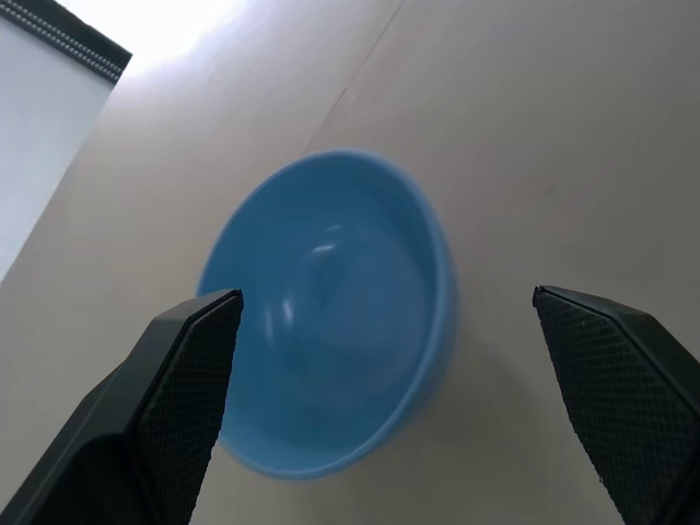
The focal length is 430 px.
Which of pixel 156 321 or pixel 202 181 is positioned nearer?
pixel 156 321

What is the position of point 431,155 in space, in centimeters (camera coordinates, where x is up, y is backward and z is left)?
(5.7, -22.5, -4.2)

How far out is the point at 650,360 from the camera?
66mm

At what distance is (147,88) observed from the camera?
1.748 feet

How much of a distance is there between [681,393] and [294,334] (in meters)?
0.179

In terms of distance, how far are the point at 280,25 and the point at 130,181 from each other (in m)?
0.232

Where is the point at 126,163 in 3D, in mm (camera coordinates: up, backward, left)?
(115, -489, 257)

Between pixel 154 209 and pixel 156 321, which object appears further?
pixel 154 209

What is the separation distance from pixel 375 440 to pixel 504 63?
0.626ft

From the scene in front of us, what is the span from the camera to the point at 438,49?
0.249 meters

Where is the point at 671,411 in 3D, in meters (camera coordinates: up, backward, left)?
(-0.021, -0.061, -0.046)

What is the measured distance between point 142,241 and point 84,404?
1.221 feet

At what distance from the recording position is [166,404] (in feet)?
0.211

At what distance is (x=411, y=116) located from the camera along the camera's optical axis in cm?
24.5

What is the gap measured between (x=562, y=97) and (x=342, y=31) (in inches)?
7.13

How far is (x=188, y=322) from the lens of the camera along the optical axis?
77 millimetres

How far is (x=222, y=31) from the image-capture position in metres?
0.439

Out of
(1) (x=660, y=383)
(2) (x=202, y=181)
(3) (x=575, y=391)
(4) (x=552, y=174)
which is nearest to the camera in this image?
(1) (x=660, y=383)

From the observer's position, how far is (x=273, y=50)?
1.188 feet

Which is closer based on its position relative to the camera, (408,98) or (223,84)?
(408,98)

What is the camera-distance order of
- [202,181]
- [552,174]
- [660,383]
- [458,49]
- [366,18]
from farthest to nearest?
[202,181] > [366,18] > [458,49] > [552,174] > [660,383]

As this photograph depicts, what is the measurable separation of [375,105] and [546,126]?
0.109 metres

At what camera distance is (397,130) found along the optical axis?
0.247 meters
